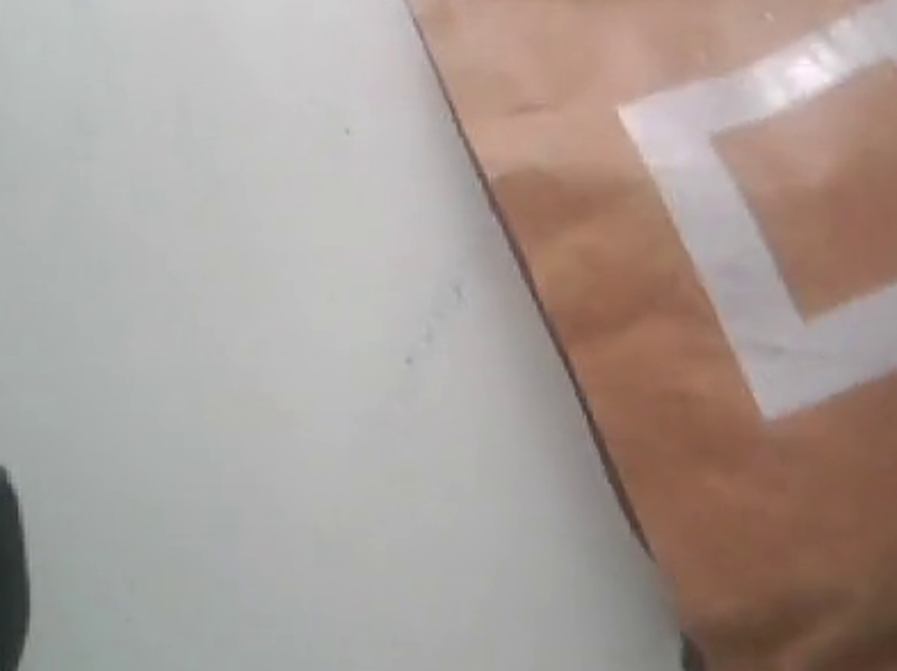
Straight-line range from the fingertips to the bag located at <868, 263>: 11.5 centimetres.
